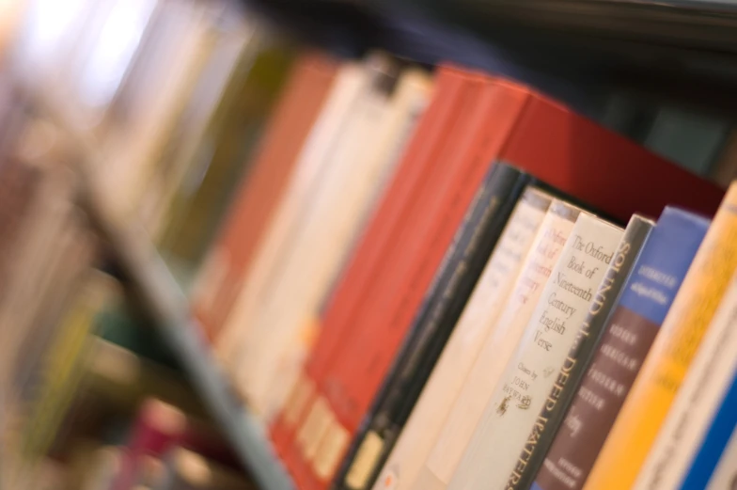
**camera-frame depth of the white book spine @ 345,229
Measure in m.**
About 0.757 m

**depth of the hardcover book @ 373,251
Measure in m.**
About 0.702 m

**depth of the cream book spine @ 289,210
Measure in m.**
About 0.834 m

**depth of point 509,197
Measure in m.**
About 0.598 m

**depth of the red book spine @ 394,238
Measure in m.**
About 0.688 m

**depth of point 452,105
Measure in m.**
About 0.669 m

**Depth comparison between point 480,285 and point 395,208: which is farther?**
Point 395,208

